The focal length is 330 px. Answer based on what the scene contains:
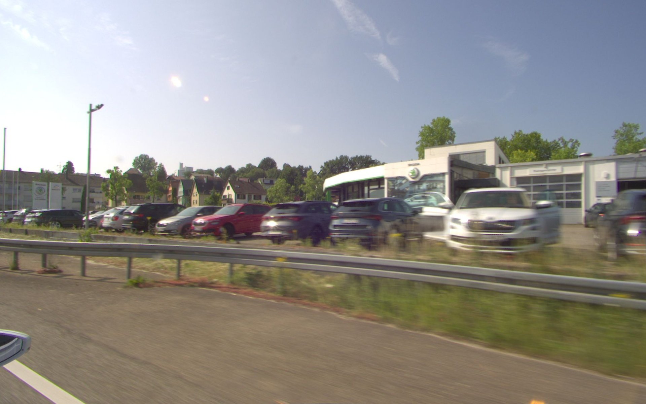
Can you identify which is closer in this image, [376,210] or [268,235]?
[376,210]

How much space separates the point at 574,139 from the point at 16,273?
264 ft

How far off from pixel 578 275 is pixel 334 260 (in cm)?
359

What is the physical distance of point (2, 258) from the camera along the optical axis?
10970 mm

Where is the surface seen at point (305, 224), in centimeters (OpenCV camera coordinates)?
(-54, 47, 1004)

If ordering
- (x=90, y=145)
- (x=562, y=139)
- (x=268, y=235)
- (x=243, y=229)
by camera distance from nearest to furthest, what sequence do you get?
(x=268, y=235) → (x=243, y=229) → (x=90, y=145) → (x=562, y=139)

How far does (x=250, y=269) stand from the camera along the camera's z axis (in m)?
7.82

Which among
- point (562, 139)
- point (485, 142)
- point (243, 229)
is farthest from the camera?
point (562, 139)

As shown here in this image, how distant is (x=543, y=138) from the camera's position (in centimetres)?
7138

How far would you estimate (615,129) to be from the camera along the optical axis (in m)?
61.8

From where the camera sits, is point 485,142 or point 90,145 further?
point 485,142

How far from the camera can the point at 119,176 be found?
7671cm

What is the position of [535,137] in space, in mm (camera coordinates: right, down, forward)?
(47246, -15206, 73647)

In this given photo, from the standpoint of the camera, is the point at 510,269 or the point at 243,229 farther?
the point at 243,229

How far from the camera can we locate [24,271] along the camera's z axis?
27.6 feet

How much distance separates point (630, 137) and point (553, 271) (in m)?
76.8

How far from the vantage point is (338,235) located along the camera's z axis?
9061 mm

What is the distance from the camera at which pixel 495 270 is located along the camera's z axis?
17.8 ft

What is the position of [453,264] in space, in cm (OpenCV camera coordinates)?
(227, 94, 576)

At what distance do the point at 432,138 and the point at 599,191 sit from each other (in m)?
44.5

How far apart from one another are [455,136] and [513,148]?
566 inches

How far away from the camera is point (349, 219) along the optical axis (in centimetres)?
895

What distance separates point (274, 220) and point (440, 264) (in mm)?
5866
